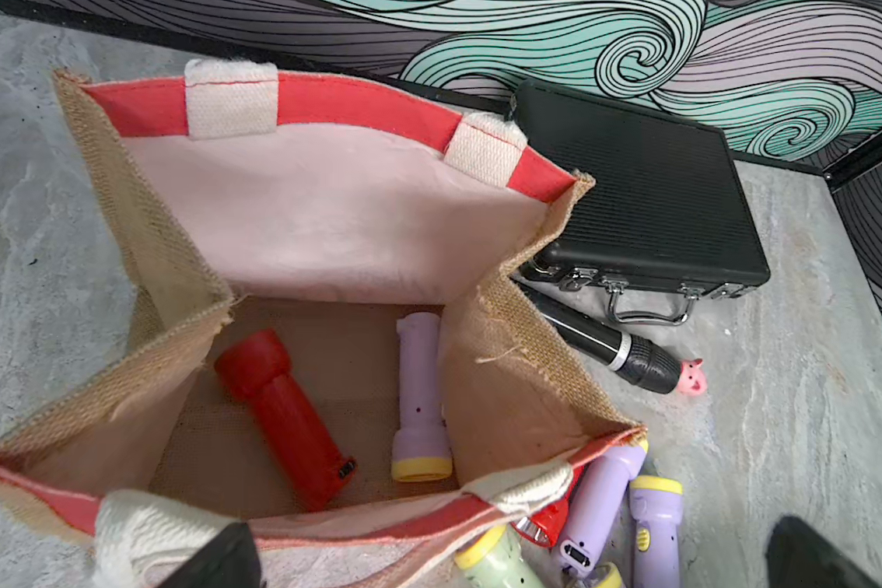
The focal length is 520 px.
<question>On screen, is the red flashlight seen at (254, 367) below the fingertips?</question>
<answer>no</answer>
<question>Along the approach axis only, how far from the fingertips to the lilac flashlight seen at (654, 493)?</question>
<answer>0.250 m</answer>
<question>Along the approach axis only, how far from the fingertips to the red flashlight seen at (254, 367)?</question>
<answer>0.226 m</answer>
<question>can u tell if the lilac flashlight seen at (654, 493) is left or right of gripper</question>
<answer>right</answer>
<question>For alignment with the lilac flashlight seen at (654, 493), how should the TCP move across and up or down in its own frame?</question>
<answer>0.124 m to the right, 0.302 m down</answer>
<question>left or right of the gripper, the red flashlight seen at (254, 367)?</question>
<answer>left</answer>
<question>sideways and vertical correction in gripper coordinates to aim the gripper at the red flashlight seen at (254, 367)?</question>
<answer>0.180 m to the left, 0.152 m down</answer>
